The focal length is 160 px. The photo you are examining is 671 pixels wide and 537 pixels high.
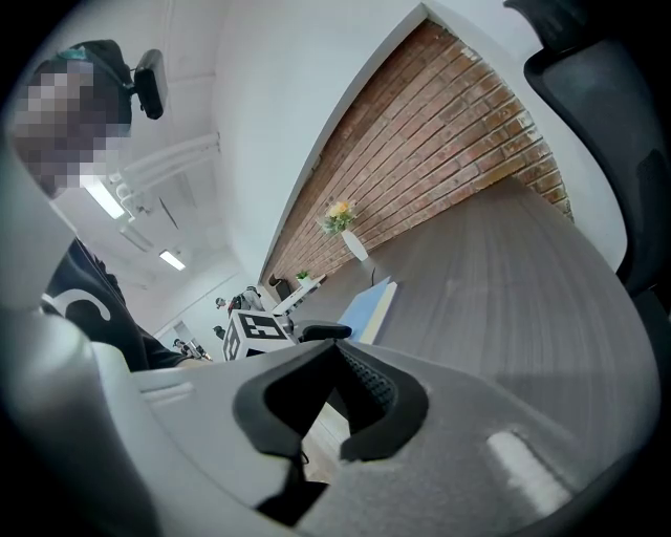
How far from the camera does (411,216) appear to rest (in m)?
0.739

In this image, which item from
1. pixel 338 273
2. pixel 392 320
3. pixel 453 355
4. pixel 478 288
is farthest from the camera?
pixel 338 273

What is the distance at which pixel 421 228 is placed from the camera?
0.648 m

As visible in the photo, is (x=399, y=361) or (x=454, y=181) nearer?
(x=399, y=361)

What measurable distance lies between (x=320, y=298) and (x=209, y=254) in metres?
4.756

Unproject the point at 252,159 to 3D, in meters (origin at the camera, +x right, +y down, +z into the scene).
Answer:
(-0.722, -0.916, 1.119)

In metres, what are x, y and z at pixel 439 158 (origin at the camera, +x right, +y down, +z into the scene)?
(0.425, -0.441, 0.507)

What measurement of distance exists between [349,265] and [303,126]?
867mm

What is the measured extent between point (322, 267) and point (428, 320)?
4.643 ft

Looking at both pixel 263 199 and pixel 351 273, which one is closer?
pixel 351 273

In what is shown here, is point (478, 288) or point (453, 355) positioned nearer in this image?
point (453, 355)

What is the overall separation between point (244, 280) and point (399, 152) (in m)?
4.823

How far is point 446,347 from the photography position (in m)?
0.157

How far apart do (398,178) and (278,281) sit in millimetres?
2496

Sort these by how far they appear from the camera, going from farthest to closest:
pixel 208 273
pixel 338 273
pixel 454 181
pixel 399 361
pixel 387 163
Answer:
pixel 208 273
pixel 338 273
pixel 387 163
pixel 454 181
pixel 399 361

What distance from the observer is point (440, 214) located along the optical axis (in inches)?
23.99

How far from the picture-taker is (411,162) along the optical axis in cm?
58.9

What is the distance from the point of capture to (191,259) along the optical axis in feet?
11.395

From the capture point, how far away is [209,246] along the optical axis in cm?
367.0

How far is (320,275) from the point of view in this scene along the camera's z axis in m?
1.717

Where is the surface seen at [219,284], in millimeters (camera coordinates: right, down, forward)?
(-3309, 525, 3898)

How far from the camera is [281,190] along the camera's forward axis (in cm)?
109.6

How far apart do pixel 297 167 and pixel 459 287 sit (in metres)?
1.010
